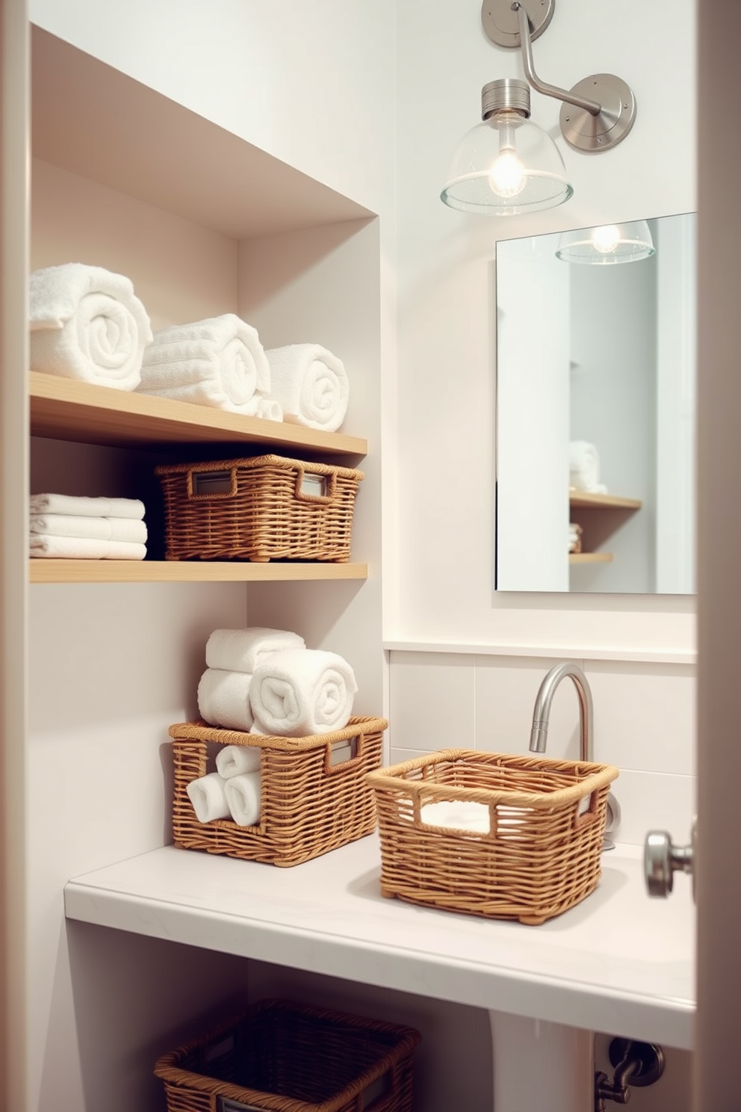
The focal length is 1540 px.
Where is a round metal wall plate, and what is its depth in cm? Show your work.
Location: (606, 119)
Endpoints: (574, 148), (624, 81)
Size in the image = sqrt((624 - 574)^2 + (148 - 81)^2) = 84 px
Real size: about 12.1 cm
Depth = focal length * real size / size in the image = 1540 * 12.1 / 84 = 221.8 cm
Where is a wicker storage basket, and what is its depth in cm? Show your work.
Location: (515, 841)
Endpoints: (379, 829), (603, 832)
Size in the image = sqrt((603 - 379)^2 + (832 - 829)^2) = 224 px
Real size: about 28.7 cm
Depth = focal length * real size / size in the image = 1540 * 28.7 / 224 = 197.3 cm
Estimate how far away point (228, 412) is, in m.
2.07
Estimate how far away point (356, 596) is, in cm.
241.6
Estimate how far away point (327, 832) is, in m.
2.23
